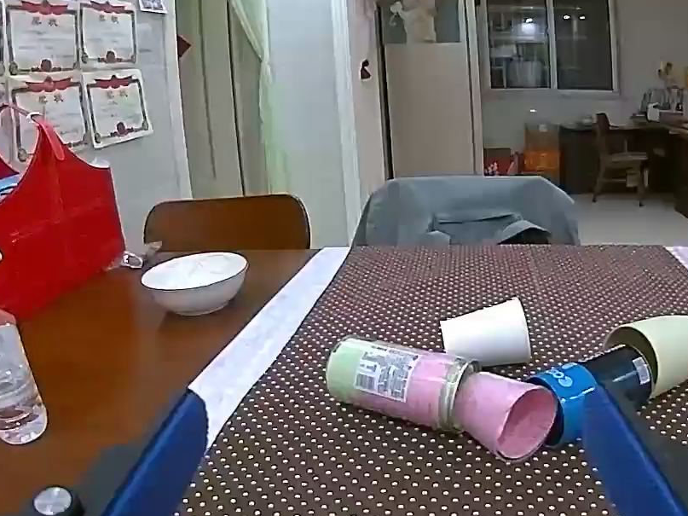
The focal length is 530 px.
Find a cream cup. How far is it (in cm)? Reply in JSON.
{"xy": [659, 352], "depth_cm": 42.5}
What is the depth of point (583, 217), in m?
3.875
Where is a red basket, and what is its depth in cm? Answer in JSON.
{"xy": [33, 225], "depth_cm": 75.9}
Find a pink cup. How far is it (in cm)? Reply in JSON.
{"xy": [511, 414], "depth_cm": 40.3}
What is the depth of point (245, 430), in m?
0.459
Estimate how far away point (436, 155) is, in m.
4.051
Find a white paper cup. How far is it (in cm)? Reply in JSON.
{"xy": [486, 333], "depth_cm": 52.7}
